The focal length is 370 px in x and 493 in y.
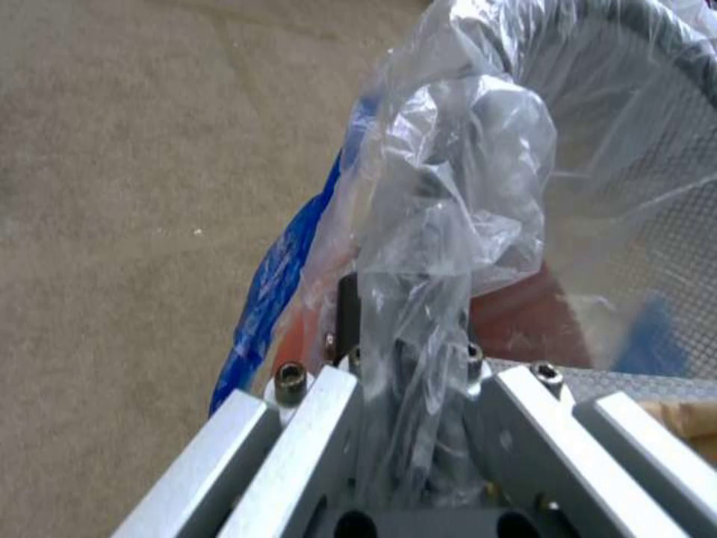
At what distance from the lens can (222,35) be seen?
36.39 inches

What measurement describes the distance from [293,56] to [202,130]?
42.0cm

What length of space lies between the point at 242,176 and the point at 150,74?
0.271 meters

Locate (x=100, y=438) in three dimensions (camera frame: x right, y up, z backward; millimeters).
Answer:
(-270, -133, -375)

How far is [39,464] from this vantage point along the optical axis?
0.345 meters

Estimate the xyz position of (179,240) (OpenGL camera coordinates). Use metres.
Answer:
(-0.269, 0.031, -0.544)

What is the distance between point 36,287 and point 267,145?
1.416 ft

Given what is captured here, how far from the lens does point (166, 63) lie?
2.520ft

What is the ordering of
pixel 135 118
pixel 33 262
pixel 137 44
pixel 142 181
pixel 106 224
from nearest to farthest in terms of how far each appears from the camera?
pixel 33 262, pixel 106 224, pixel 142 181, pixel 135 118, pixel 137 44

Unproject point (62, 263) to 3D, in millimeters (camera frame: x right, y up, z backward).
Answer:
(-377, 5, -456)

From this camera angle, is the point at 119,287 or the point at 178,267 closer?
the point at 119,287

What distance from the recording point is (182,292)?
1.642ft

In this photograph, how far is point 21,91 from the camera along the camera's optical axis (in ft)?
1.894

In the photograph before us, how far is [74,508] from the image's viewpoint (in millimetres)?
338

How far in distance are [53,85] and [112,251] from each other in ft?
0.998

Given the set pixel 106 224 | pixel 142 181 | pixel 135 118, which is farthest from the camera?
pixel 135 118

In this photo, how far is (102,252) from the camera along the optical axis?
48.5cm

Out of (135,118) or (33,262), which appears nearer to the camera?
(33,262)

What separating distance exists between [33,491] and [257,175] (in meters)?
0.472

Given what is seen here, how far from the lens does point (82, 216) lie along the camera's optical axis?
1.646 feet

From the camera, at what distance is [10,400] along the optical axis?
363 mm

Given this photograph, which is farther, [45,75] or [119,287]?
[45,75]

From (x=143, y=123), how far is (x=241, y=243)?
0.264 metres
